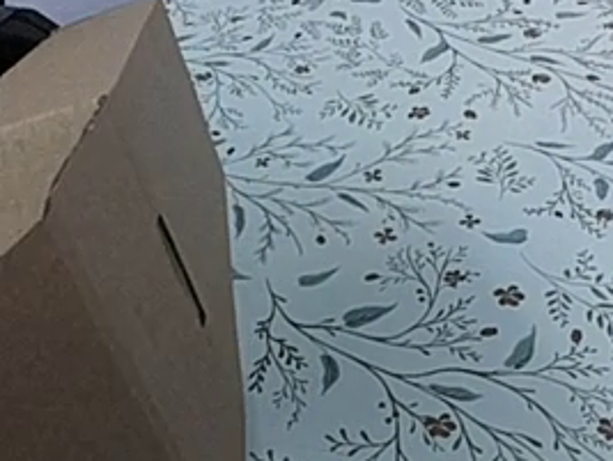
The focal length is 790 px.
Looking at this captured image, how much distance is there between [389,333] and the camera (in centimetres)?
44.1

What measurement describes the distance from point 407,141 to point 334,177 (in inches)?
2.46

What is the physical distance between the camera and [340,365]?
0.430 m

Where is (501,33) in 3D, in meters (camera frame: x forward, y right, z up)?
(0.658, 0.168, 0.175)

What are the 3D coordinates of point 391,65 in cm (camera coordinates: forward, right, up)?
(64.9, 7.0, 14.0)

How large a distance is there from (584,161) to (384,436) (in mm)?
251

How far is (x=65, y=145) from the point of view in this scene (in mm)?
161

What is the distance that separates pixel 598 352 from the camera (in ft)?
1.320

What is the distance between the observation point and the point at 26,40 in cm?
30.0

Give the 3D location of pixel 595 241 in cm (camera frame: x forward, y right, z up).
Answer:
(46.2, 17.8, -0.5)

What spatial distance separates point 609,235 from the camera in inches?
18.23

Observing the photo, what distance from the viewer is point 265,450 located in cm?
39.9

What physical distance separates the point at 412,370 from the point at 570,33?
14.94 inches

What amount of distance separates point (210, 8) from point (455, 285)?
475 millimetres

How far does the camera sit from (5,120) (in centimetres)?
17.0

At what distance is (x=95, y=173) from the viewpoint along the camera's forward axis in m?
0.160

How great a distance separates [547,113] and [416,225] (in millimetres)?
152

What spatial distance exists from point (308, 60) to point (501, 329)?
0.340 metres

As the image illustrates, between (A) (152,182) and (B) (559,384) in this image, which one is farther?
(B) (559,384)
